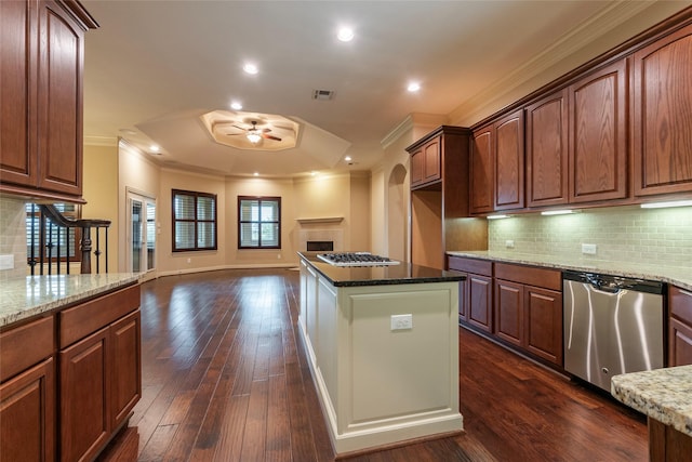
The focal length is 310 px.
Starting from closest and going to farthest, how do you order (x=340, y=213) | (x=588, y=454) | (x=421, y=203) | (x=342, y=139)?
(x=588, y=454) → (x=421, y=203) → (x=342, y=139) → (x=340, y=213)

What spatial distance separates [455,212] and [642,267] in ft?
6.21

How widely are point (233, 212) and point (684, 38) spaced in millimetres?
9504

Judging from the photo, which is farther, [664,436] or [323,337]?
[323,337]

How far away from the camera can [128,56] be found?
3311mm

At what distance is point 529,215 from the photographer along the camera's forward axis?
3.50 metres

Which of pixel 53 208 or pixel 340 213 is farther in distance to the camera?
pixel 340 213

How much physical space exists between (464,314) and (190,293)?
474 centimetres

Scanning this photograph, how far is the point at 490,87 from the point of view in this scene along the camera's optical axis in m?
3.96

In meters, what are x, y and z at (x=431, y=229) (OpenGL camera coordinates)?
(1.28, 0.02, -4.68)

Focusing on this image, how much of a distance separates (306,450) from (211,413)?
29.2 inches

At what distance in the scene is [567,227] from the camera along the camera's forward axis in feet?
10.1

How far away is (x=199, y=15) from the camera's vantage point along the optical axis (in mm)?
2678

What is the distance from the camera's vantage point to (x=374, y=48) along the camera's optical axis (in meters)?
3.17

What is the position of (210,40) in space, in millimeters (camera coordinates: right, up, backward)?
(-1314, 1842, -3029)

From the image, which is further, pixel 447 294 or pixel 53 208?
pixel 53 208

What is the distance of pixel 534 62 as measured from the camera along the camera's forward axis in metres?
3.37

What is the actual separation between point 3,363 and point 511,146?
3867 millimetres

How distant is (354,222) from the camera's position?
30.1ft

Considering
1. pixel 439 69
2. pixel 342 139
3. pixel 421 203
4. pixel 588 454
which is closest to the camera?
pixel 588 454

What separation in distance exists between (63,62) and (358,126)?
4131 mm

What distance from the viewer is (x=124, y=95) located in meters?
4.25

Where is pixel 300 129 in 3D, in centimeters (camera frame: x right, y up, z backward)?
(-94, 209, -642)
